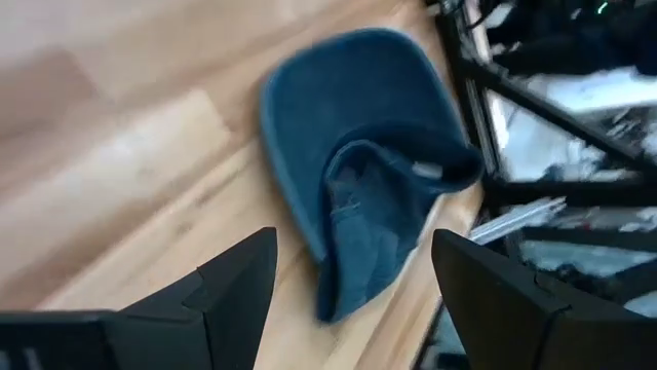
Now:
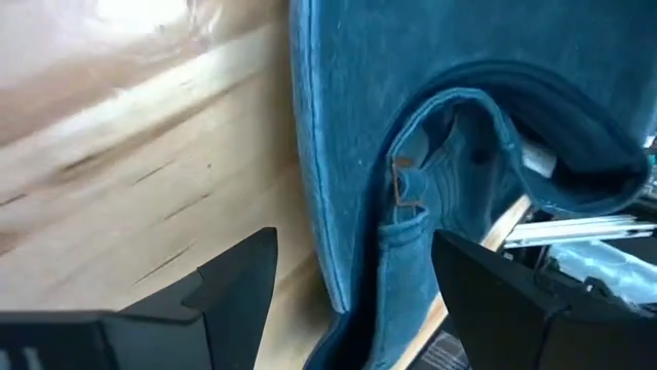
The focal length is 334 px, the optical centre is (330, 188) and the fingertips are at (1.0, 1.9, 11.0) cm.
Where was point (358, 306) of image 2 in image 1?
[329, 256]
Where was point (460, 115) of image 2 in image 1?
[367, 157]
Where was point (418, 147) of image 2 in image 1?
[348, 177]
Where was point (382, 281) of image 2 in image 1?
[337, 240]
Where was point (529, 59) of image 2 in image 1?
[388, 118]
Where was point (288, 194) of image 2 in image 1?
[281, 212]
